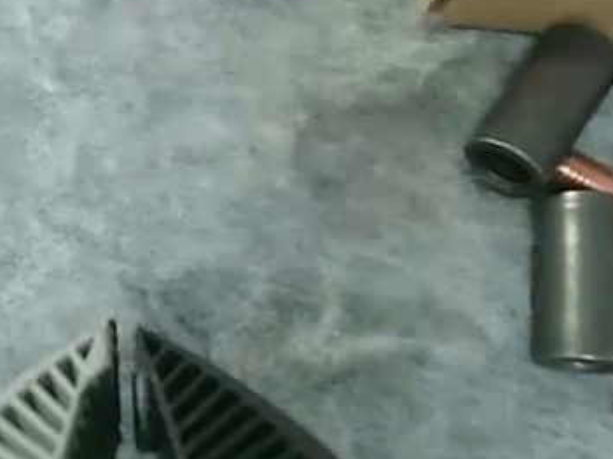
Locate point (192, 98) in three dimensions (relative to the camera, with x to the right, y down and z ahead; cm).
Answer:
(-2.2, -2.5, 15.1)

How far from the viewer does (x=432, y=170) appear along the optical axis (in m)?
0.158

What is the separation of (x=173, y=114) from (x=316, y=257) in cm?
3.9

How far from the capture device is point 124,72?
0.489 ft

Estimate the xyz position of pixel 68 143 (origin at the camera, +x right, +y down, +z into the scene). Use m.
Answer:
(-0.044, -0.016, 0.144)

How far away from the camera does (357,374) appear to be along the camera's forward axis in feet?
0.481

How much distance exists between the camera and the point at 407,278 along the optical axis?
152mm

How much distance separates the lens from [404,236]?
15.4 centimetres

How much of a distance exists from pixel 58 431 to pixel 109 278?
0.044 metres

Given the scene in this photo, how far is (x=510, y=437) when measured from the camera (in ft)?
0.493

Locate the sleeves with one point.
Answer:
[585,280]

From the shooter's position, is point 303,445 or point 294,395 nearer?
point 303,445

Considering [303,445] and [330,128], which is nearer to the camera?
[303,445]

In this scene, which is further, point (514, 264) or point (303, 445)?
point (514, 264)

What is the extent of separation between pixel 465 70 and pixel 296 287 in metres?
0.056

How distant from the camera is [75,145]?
14.4 centimetres

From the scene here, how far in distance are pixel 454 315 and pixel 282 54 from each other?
0.196 ft

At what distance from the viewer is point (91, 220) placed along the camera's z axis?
0.464ft
